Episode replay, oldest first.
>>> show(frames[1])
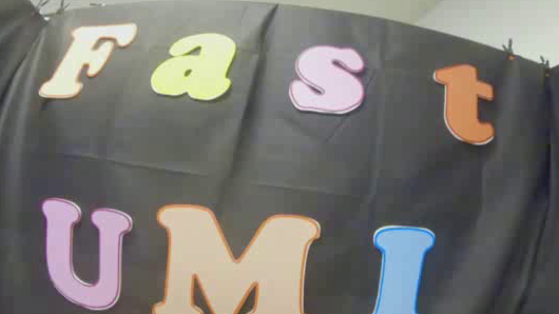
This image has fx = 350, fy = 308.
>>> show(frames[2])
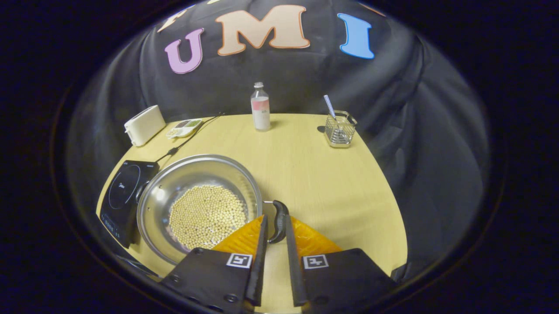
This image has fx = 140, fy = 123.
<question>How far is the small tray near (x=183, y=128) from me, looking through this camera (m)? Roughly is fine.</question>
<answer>0.51 m</answer>
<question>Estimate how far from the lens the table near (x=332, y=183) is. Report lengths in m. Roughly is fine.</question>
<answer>0.32 m</answer>
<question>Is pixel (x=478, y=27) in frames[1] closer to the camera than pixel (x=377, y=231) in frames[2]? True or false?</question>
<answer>False</answer>
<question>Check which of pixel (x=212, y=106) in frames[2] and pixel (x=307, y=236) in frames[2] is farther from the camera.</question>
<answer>Pixel (x=212, y=106) in frames[2]</answer>
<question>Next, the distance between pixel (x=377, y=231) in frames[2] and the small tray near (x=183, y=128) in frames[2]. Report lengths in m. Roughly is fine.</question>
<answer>0.78 m</answer>
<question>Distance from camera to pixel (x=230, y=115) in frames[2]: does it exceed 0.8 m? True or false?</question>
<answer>False</answer>
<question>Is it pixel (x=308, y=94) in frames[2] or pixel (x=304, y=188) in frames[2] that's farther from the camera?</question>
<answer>Pixel (x=308, y=94) in frames[2]</answer>
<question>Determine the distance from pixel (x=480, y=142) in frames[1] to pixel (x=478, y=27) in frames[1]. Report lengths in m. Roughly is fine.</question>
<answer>1.02 m</answer>
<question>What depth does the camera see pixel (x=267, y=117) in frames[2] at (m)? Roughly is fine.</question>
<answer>0.47 m</answer>
